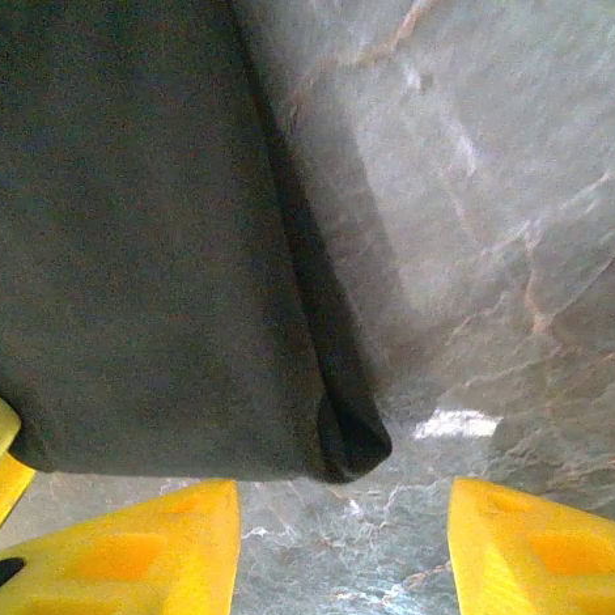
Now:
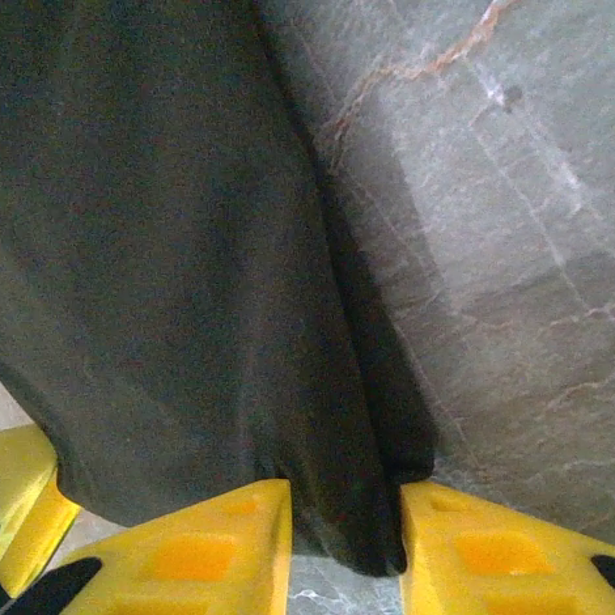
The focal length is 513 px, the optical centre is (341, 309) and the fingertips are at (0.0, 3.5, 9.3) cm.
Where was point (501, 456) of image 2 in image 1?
[419, 379]
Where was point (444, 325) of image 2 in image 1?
[375, 269]
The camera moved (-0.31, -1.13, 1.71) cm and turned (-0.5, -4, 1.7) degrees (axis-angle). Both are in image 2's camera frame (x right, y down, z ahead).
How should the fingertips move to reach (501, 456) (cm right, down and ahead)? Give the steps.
In image 1: (419, 379)
Lens distortion: small
With the camera's turn undone = (419, 379) rotated by (0.5, 4, -1.7) degrees = (458, 372)
Shift in y = 372 - 456 = -84 px
Pixels from centre = 372 - 309 = 63 px
Depth = (focal length * move down - pixels from centre * move ahead) / shift = (513 * (-1.13) - 63 * 1.71) / (-84) = (-579.69 - 107.73) / (-84) = -687.42 / (-84) = 8.2 cm
Right of the camera = (x - centre x) * depth / focal length = (501 - 341) * 8.2 / 513 = 2.6 cm
Down from the camera = (y - centre y) * depth / focal length = (456 - 309) * 8.2 / 513 = 2.3 cm
From the fingertips = (right, down, depth) - fingertips = (2.6, 2.3, 8.2) - (0.0, 3.5, 9.3) = (2.6, -1.2, -1.1) cm
Between the fingers? maybe
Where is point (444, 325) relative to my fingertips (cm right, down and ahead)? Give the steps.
In image 1: (375, 269)
Lens distortion: small
With the camera's turn undone = (375, 269) rotated by (0.5, 4, -1.7) degrees = (410, 263)
Shift in y = 263 - 325 = -62 px
Pixels from centre = 263 - 309 = -46 px
Depth = (focal length * move down - pixels from centre * move ahead) / shift = (513 * (-1.13) - (-46) * 1.71) / (-62) = (-579.69 - (-78.66)) / (-62) = -501.03 / (-62) = 8.1 cm
Right of the camera = (x - centre x) * depth / focal length = (444 - 341) * 8.1 / 513 = 1.6 cm
Down from the camera = (y - centre y) * depth / focal length = (325 - 309) * 8.1 / 513 = 0.3 cm
From the fingertips = (right, down, depth) - fingertips = (1.6, 0.3, 8.1) - (0.0, 3.5, 9.3) = (1.6, -3.2, -1.2) cm
Between the fingers? no
